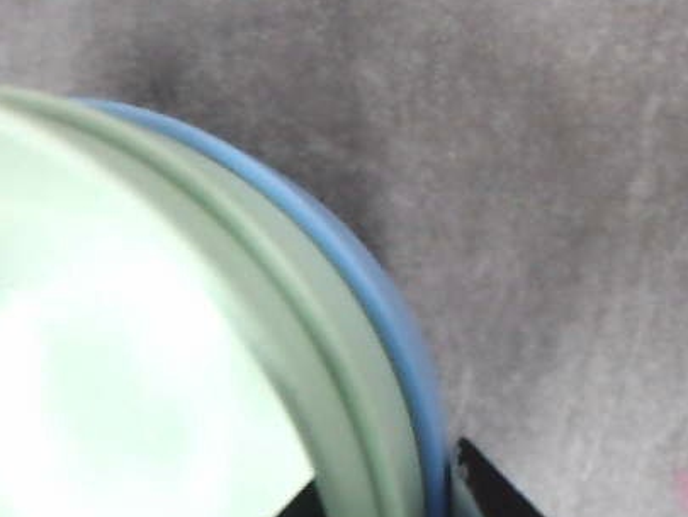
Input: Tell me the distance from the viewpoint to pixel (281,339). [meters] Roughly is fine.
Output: around 0.10 m
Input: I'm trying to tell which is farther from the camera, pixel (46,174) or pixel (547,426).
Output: pixel (547,426)
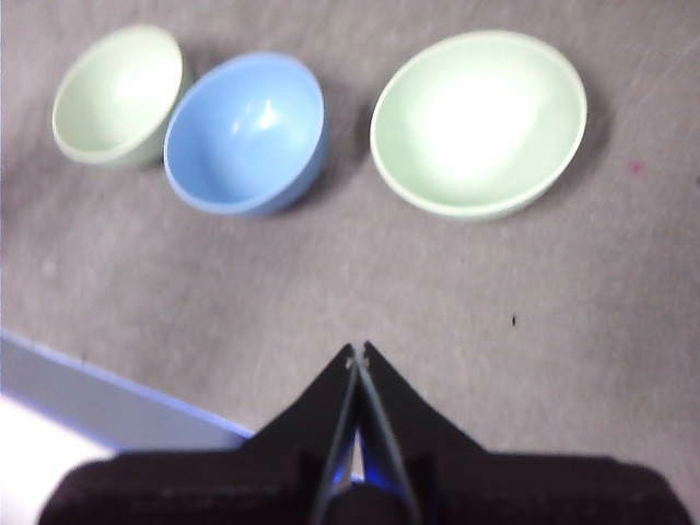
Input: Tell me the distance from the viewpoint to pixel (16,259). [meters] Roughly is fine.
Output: around 0.48 m
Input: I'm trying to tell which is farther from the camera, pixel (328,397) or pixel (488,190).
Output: pixel (488,190)
